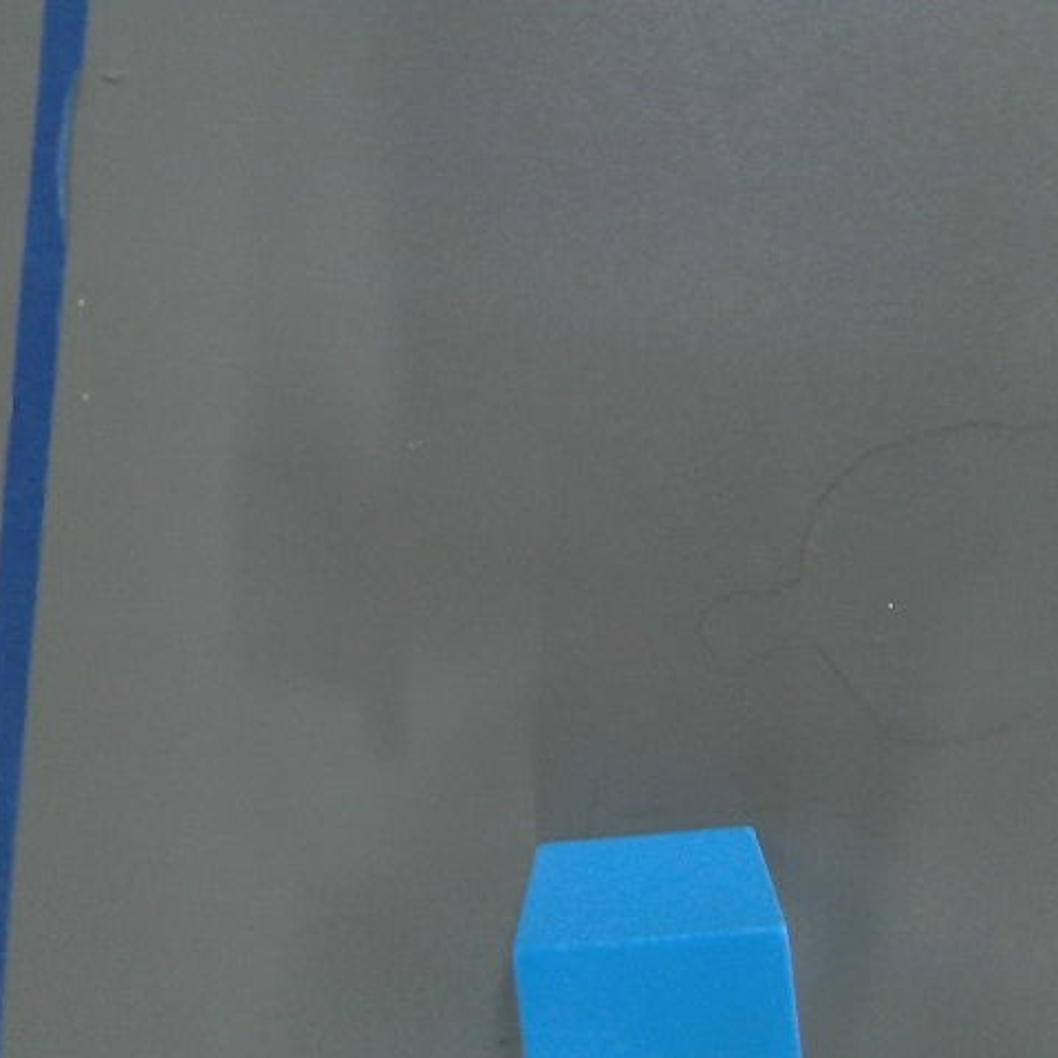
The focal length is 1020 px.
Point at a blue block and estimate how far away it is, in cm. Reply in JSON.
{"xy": [653, 937], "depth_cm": 17.2}
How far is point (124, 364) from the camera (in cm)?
22.8
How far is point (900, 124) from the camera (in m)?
0.21
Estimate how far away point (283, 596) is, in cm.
22.9
